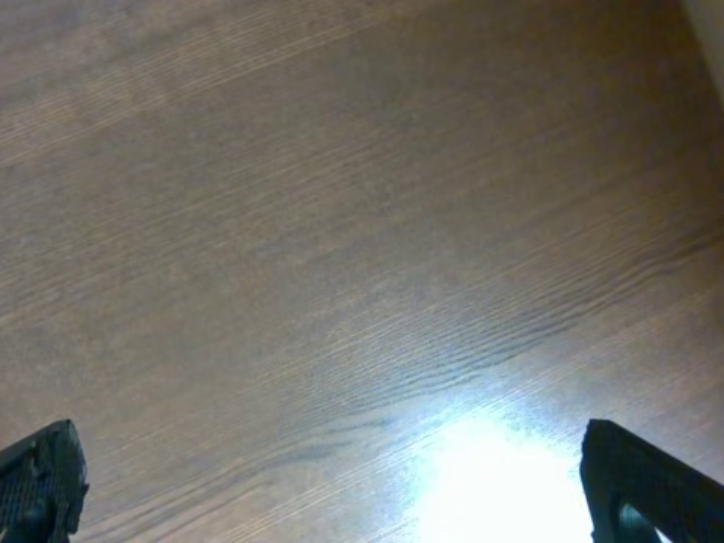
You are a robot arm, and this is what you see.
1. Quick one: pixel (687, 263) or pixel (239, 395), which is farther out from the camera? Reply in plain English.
It would be pixel (687, 263).
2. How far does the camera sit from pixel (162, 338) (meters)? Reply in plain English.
It's 0.325 m away.
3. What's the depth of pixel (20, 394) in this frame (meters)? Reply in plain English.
Close to 0.301 m.
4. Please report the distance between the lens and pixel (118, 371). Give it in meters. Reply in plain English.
Somewhere near 0.317 m.
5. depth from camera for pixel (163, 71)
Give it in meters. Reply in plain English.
Estimated at 0.330 m.
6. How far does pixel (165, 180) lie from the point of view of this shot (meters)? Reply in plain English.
The camera is 0.328 m from pixel (165, 180).
